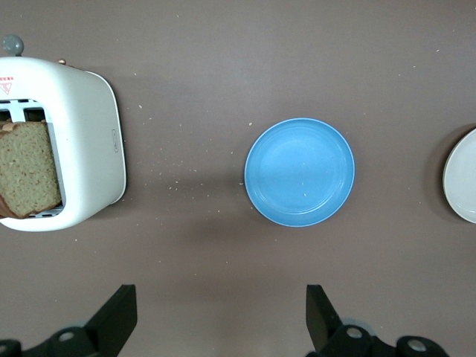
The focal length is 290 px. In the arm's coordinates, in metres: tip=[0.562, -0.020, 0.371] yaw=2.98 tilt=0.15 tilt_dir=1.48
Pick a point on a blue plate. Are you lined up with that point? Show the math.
Blue plate: pixel (300, 167)
Spot straight below the gripper: (232, 167)
Error right in the image ≈ 0.124 m
Error up in the image ≈ -0.002 m
Image right, in the arm's axes = (cos(yaw), sin(yaw)) = (cos(2.98), sin(2.98)) = (-0.987, 0.161)
Image up, in the arm's axes = (-sin(yaw), cos(yaw)) = (-0.161, -0.987)
Move = error right * image right + error up * image up = 0.124 * (-0.987, 0.161) + (-0.002) * (-0.161, -0.987) = (-0.122, 0.022) m
Target = tip + move = (0.562, -0.020) + (-0.122, 0.022) = (0.440, 0.002) m
Distance to move = sqrt((-0.122)^2 + 0.022^2) = 0.124 m
Lined up (within 0.02 m)? 0.124 >= 0.02, so no
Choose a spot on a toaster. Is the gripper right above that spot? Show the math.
Toaster: pixel (73, 100)
Spot straight below the gripper: (232, 167)
Error right in the image ≈ -0.199 m
Error up in the image ≈ 0.119 m
Image right, in the arm's axes = (cos(yaw), sin(yaw)) = (cos(2.98), sin(2.98)) = (-0.987, 0.161)
Image up, in the arm's axes = (-sin(yaw), cos(yaw)) = (-0.161, -0.987)
Move = error right * image right + error up * image up = -0.199 * (-0.987, 0.161) + 0.119 * (-0.161, -0.987) = (0.177, -0.149) m
Target = tip + move = (0.562, -0.020) + (0.177, -0.149) = (0.739, -0.169) m
Distance to move = sqrt(0.177^2 + (-0.149)^2) = 0.231 m
Lined up (within 0.02 m)? 0.231 >= 0.02, so no
